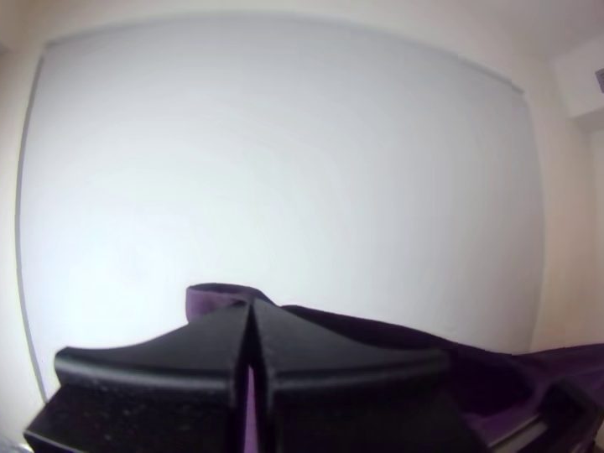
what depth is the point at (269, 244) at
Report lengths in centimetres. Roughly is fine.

Looking through the camera, the point at (269, 244) is about 67 cm away.

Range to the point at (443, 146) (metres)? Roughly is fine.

Measured from the camera, the point at (443, 146) is 0.76 m away.

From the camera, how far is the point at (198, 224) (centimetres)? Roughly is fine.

The depth of the point at (198, 224) is 64 cm.

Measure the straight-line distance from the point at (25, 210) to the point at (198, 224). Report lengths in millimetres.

The point at (198, 224) lies at a distance from the point at (25, 210) of about 553 mm.

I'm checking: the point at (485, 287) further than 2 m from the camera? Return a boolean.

false

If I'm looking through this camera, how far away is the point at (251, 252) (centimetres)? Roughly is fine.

The range from the camera to the point at (251, 252) is 66 cm.

